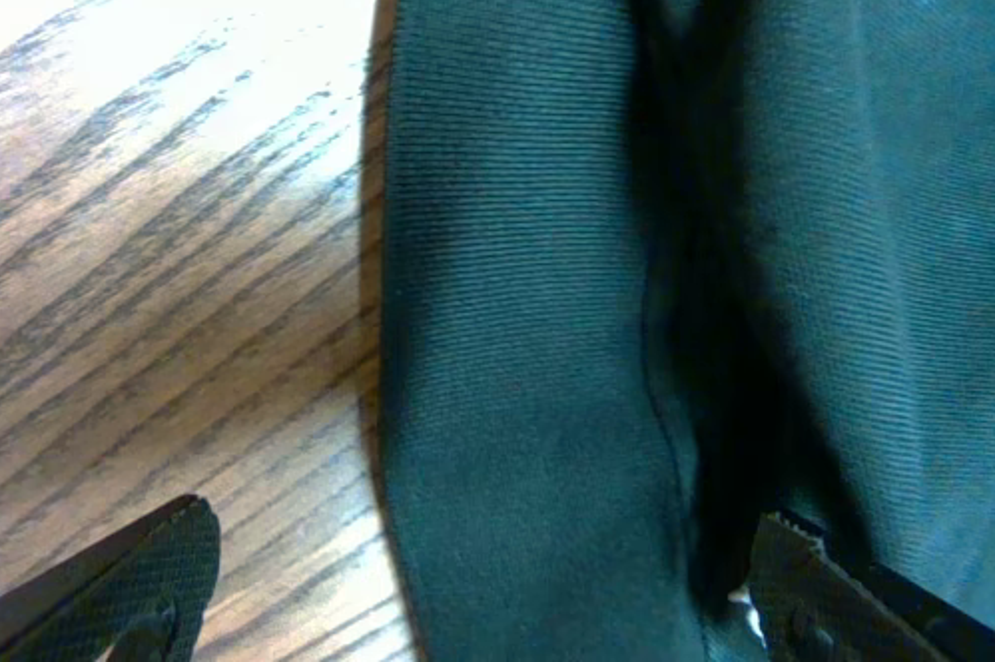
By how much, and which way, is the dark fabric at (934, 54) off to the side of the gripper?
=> 8.1 centimeters right
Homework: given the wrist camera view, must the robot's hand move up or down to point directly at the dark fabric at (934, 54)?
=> Up
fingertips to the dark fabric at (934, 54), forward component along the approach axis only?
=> 5.4 centimeters
